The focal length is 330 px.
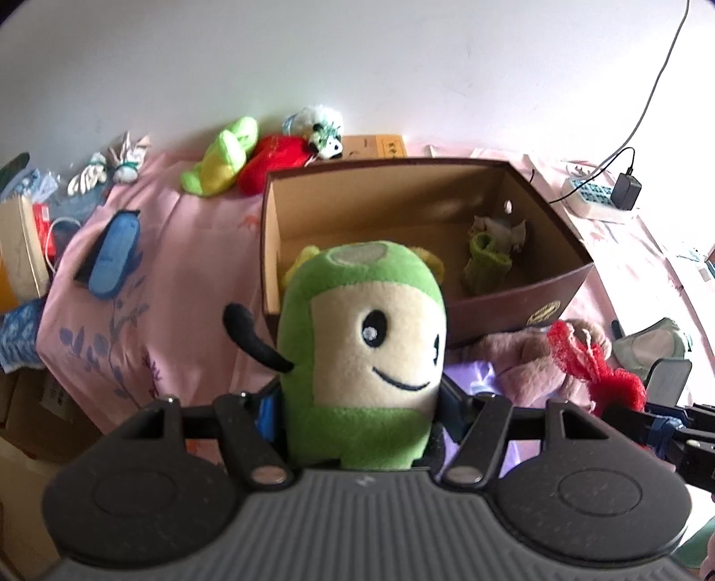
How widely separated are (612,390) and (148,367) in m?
0.446

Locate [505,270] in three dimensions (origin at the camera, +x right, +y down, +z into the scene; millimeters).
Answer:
(143, -28, 332)

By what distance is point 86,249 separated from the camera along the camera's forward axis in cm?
41.8

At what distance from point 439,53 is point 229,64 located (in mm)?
396

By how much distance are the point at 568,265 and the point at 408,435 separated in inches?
12.26

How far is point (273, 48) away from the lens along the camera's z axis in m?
0.464

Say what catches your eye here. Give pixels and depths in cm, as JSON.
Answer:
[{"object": "open brown cardboard box", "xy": [514, 309], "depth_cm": 28.2}]

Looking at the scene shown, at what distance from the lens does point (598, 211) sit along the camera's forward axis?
1.652ft

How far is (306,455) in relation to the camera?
4.14 inches

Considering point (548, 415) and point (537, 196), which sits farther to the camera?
point (537, 196)

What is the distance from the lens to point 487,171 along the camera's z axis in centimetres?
41.2

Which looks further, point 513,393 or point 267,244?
point 267,244

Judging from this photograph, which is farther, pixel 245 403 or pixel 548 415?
pixel 245 403

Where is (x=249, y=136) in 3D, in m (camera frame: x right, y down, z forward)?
(-0.215, -0.284, 0.514)

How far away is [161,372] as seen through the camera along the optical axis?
0.320 m

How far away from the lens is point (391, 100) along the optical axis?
0.568 meters

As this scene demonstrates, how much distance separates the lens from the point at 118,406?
37.1 centimetres

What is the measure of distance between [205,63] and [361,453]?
688mm
